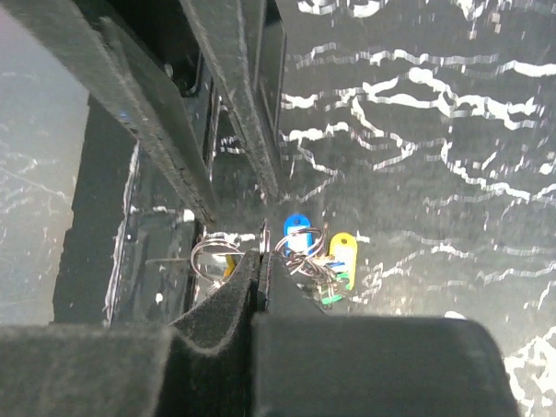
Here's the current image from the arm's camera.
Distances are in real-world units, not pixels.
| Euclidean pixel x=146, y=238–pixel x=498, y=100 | 32.9 cm |
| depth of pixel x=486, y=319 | 29.7 cm |
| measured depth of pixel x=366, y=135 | 34.9 cm |
